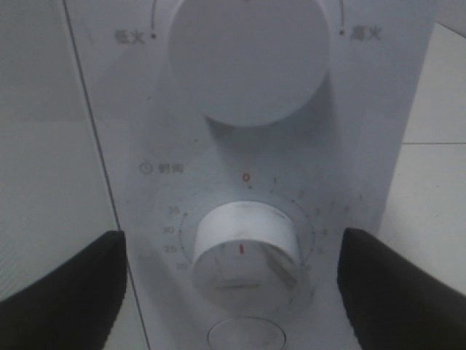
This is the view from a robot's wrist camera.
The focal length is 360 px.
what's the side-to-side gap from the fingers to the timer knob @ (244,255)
3mm to the right
